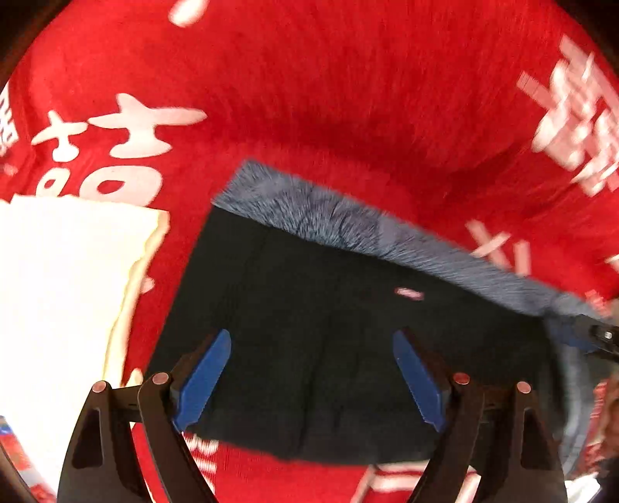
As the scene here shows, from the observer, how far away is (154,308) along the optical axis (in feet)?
0.455

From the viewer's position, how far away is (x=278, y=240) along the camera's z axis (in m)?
0.156

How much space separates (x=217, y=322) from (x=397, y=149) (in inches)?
7.21

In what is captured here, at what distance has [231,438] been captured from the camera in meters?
0.112

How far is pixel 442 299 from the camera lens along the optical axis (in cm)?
15.9

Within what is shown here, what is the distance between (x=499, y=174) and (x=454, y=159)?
0.153 ft

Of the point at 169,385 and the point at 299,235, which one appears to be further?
the point at 299,235

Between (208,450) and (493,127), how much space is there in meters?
0.307

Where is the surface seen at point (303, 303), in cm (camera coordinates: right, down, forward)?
(-0.5, 2.5, 14.4)

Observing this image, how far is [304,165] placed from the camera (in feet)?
0.625

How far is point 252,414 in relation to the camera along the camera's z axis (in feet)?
0.385

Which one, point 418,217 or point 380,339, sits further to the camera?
point 418,217

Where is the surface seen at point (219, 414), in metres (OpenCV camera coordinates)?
(-0.055, 0.092, 0.115)

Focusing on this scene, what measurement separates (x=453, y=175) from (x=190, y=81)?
0.782ft

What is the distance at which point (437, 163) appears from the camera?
168 millimetres

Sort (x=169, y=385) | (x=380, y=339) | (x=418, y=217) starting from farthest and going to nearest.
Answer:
(x=418, y=217), (x=380, y=339), (x=169, y=385)

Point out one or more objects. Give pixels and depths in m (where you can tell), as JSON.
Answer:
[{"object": "red cloth", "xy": [310, 96], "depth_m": 0.144}, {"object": "pants", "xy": [348, 332], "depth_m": 0.143}, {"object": "grey patterned band", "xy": [348, 224]}, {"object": "cream folded cloth", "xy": [58, 290]}]

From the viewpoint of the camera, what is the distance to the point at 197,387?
71 mm
